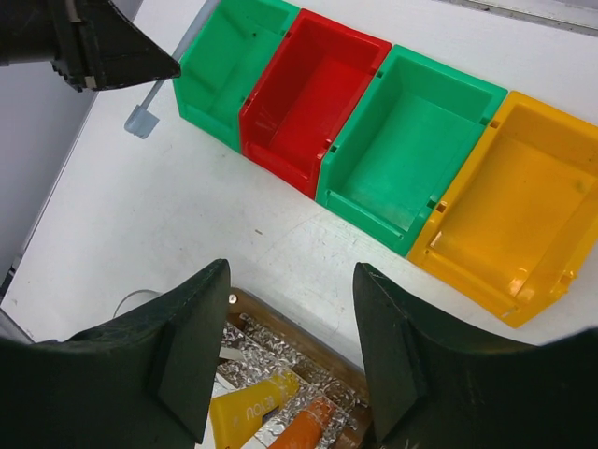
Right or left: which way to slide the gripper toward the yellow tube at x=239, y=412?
left
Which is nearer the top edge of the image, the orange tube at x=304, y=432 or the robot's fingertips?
the robot's fingertips
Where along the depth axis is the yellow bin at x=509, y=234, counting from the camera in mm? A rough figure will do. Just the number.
378
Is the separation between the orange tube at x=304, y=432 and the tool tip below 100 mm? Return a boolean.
false
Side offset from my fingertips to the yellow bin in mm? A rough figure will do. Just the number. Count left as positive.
-223
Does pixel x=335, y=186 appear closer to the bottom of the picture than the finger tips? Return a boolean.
false
